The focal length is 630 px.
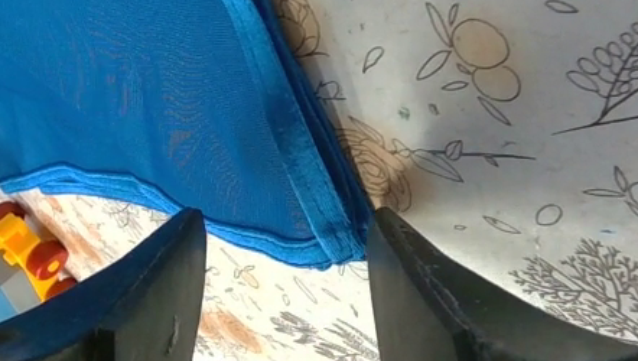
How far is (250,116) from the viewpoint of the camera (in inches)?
6.21

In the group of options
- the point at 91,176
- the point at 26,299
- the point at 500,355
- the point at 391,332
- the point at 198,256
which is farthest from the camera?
the point at 26,299

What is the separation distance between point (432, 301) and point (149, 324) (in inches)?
1.57

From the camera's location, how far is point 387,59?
0.395ft

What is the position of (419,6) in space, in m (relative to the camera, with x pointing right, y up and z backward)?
(0.017, 0.030, -0.107)

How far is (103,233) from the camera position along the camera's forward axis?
1.123 ft

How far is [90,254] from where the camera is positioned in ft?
1.302

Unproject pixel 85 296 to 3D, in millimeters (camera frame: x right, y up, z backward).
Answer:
(-34, -17, -90)

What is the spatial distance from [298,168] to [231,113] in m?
0.026

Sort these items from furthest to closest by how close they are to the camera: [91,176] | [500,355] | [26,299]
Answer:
1. [26,299]
2. [91,176]
3. [500,355]

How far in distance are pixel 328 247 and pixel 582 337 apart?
0.095 meters

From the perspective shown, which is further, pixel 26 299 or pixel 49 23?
pixel 26 299

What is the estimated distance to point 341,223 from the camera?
0.157 metres

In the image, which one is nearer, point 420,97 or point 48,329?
point 48,329

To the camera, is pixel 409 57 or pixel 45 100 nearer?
pixel 409 57

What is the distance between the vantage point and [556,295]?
0.447ft

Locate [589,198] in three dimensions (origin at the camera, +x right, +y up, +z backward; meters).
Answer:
(0.048, -0.003, -0.113)

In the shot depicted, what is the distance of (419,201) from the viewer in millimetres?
144

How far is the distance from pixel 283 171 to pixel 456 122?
0.183 ft

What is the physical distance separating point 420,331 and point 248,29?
2.94 inches

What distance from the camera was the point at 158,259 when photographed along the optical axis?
10.5 cm

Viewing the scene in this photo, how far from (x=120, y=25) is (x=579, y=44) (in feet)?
0.408

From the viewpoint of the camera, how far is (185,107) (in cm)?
17.8
